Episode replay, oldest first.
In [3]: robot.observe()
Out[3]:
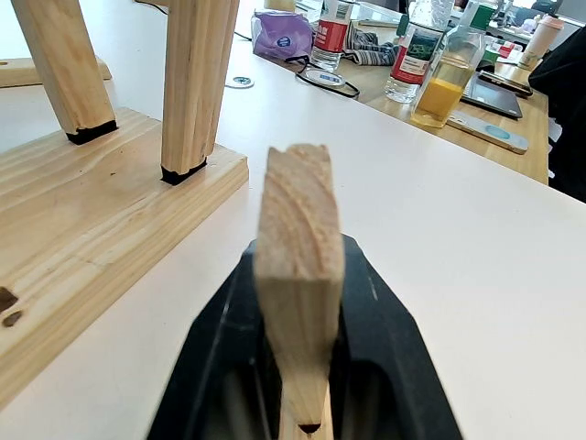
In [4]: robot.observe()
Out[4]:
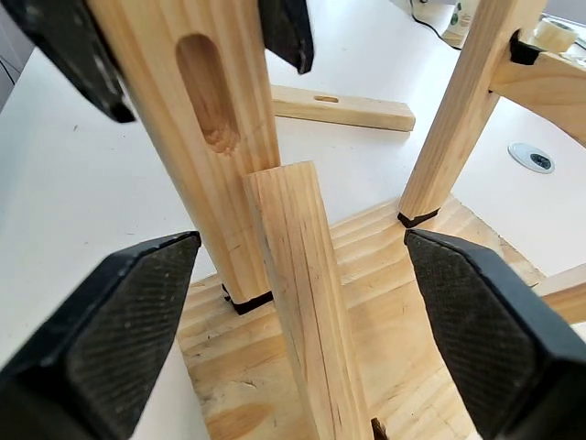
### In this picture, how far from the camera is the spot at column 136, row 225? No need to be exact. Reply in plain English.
Around 21cm.

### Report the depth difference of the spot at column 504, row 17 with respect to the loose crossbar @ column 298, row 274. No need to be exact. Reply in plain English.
Around 3cm deeper.

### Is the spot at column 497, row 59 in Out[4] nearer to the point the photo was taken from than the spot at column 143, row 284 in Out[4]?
no

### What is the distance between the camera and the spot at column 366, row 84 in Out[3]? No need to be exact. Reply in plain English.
Depth: 59cm.

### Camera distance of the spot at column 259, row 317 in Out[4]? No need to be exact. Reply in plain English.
Its depth is about 17cm.

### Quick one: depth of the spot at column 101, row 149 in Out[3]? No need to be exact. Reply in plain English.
The camera is 21cm from the spot at column 101, row 149 in Out[3].

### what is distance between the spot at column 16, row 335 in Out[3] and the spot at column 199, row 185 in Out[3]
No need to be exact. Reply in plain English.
About 13cm.

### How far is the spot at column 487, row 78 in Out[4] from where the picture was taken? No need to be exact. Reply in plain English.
Maybe 15cm.

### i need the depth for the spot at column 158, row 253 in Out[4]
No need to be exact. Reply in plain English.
Somewhere near 8cm.

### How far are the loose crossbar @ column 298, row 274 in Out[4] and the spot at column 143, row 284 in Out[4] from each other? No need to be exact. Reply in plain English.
Close to 5cm.

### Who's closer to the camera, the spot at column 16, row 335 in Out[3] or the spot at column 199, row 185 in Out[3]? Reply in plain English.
The spot at column 16, row 335 in Out[3], it seems.

